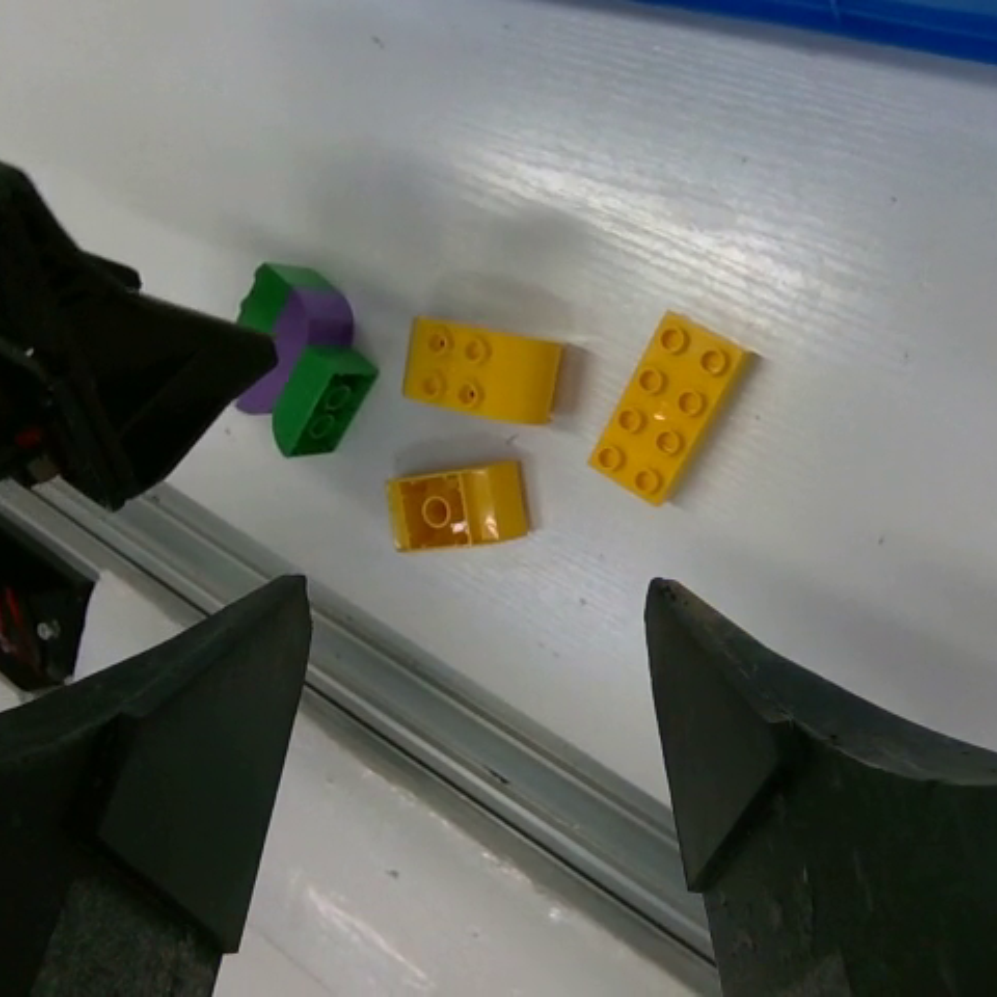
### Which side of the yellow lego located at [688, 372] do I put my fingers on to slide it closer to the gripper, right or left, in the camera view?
right

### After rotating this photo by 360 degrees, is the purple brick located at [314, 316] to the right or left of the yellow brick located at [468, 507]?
left

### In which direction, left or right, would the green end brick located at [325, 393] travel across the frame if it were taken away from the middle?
left

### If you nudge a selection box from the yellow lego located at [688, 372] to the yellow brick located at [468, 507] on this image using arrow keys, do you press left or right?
left

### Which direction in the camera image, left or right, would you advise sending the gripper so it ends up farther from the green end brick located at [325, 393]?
right

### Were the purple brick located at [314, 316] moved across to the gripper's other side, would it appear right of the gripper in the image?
yes

